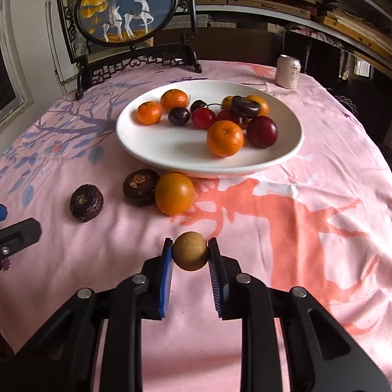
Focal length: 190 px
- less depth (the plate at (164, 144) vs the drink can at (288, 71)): the plate
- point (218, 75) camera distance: 43 centimeters
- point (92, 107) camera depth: 35 centimeters
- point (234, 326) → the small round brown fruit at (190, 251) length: 7 centimeters
